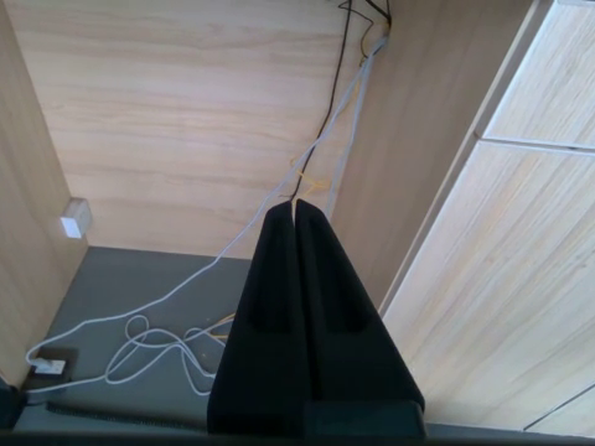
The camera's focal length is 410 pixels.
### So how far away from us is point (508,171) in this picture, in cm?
45.1 cm

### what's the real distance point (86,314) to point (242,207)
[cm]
52.0 cm

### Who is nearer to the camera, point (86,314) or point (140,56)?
point (140,56)

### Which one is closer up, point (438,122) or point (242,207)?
point (438,122)

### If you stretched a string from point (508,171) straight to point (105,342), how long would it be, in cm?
101.5 cm

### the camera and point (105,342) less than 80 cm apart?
no

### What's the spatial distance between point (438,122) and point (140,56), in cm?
63.0 cm

